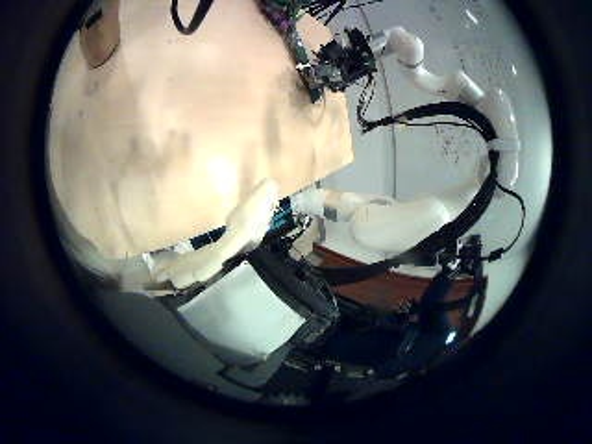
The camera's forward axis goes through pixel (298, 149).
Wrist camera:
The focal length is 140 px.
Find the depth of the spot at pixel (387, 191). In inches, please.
40.3 inches
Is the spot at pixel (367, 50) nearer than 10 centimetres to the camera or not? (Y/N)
N
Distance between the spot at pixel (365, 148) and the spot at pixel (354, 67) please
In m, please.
0.868 metres
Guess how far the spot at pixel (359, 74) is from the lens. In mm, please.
381 millimetres
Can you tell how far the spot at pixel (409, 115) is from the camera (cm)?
23.9 centimetres
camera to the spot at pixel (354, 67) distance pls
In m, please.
0.366 metres
